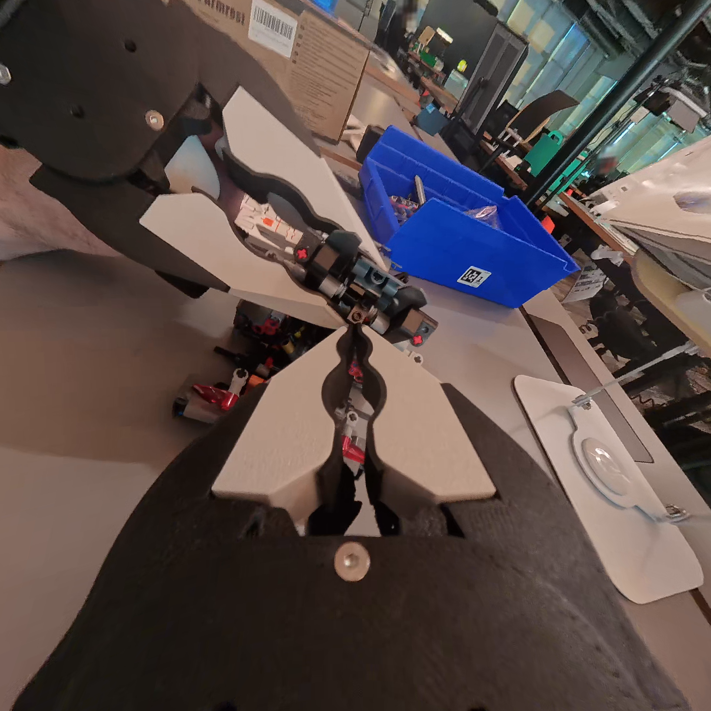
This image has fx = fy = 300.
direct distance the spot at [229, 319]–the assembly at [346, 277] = 13.3 centimeters
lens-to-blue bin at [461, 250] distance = 38.3 centimeters
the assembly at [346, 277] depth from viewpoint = 14.8 centimeters
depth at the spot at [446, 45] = 498.4 centimeters
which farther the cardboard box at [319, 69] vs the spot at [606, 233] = the spot at [606, 233]
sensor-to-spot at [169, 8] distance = 10.8 centimeters
